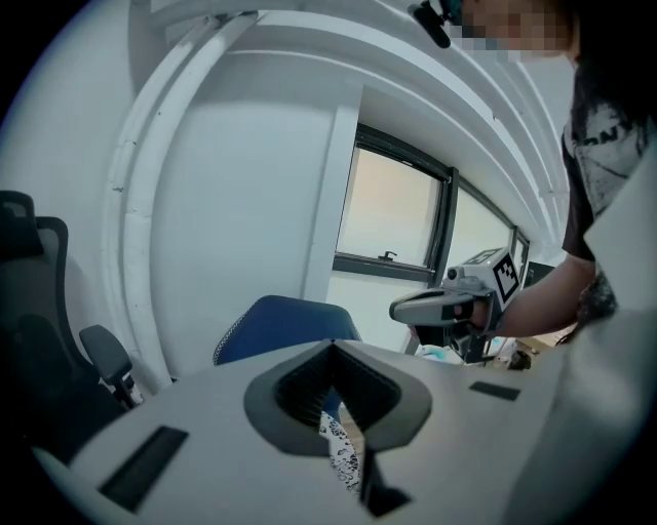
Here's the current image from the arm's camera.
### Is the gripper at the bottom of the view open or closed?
It looks closed, with its two fingers meeting at the tips.

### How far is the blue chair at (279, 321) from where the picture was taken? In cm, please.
Approx. 42.1 cm

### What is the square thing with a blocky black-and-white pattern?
A printed visual marker

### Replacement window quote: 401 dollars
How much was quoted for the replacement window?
The quote for the replacement window was 401 dollars.

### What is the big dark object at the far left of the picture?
It is a black office chair with an armrest.

